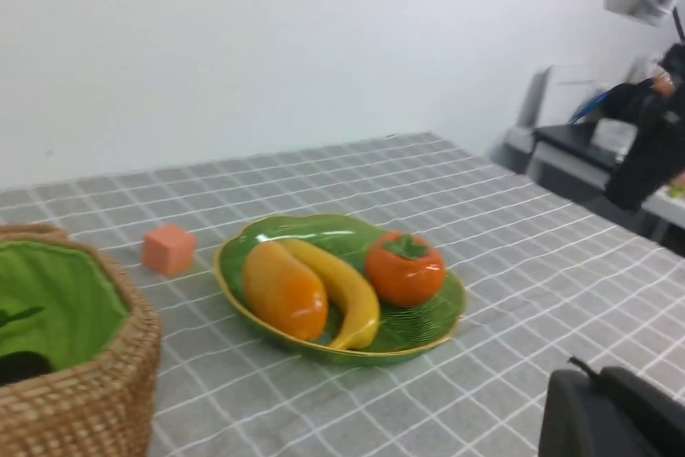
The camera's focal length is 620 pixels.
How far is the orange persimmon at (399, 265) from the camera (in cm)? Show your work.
Actual size ≈ 8.1 cm
Edge pixels: (375, 244), (432, 296)
Size in the image = √((432 - 375)² + (296 - 244)²) = 77 px
Distance from the camera = focal length × actual size / size in the image = 620 × 8.1 / 77 = 65.2 cm
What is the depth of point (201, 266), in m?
0.68
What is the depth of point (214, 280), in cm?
66.2
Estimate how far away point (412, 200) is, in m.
0.97
